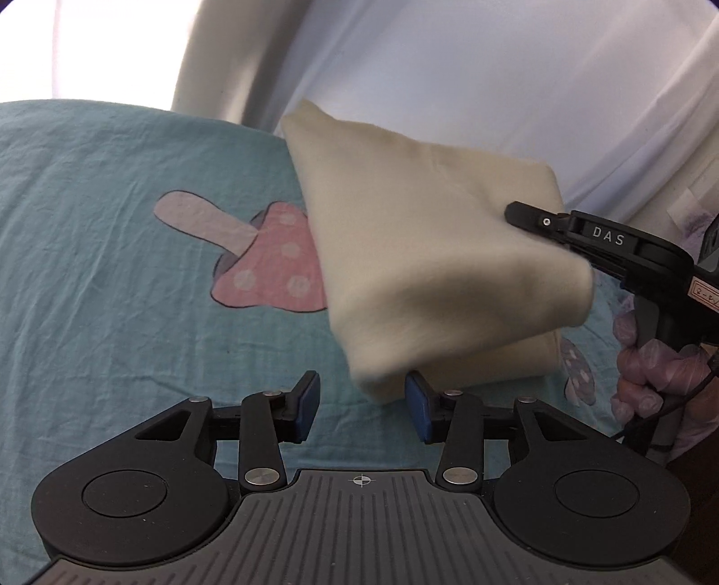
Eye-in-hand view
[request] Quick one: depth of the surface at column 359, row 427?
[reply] About 7.0in
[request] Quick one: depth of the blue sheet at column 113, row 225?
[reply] About 6.9in
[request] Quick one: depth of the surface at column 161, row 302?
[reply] About 6.6in
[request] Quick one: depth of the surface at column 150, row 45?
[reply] About 8.9in
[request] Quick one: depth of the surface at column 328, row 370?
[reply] About 7.4in
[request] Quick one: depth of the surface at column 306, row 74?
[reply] About 13.0in
